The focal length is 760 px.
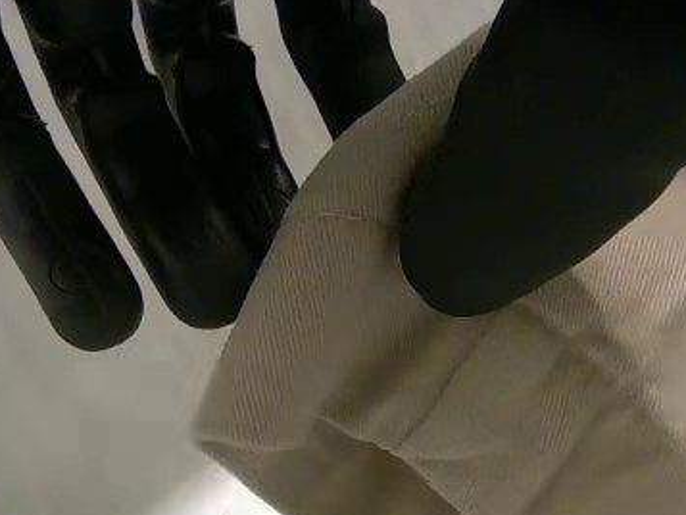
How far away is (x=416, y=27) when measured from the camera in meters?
0.765

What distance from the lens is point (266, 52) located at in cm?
69.4

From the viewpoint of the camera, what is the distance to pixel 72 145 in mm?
613

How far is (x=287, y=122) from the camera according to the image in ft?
2.307

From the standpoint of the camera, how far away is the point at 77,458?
0.612 meters

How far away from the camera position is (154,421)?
643 millimetres

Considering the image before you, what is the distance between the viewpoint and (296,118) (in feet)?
2.320

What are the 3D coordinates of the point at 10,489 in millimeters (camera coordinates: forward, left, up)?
(588, 274, -190)

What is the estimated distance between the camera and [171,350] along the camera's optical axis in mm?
651

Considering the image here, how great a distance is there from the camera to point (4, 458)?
0.586m
